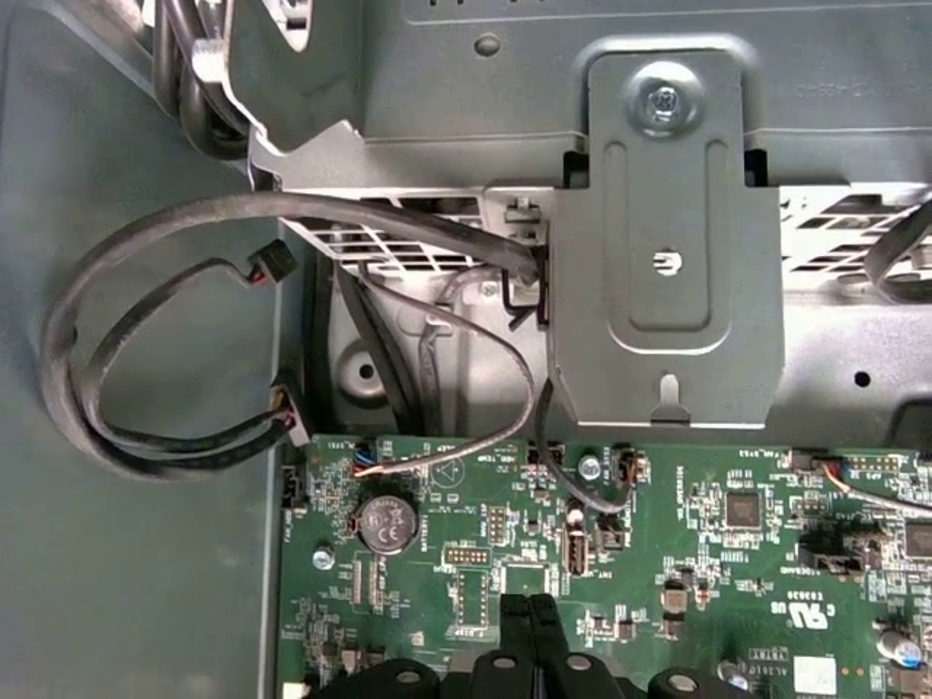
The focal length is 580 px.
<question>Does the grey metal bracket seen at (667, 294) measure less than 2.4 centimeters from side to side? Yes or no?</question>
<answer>no</answer>
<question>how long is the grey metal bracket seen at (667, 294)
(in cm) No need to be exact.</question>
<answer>8</answer>
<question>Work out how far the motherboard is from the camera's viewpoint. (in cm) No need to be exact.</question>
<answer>19</answer>
